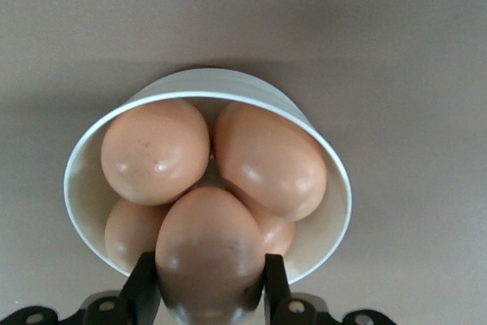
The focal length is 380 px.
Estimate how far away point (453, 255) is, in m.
0.249
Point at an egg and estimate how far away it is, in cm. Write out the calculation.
Location: (209, 255)
Edges: (156, 263), (263, 263)
Apparent span = 263 - 156 = 107 px
True span: about 4.0 cm
Distance from the camera = focal length * true span / apparent span = 380 * 4.0 / 107 = 14.2 cm
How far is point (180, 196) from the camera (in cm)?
15.6
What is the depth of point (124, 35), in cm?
16.5
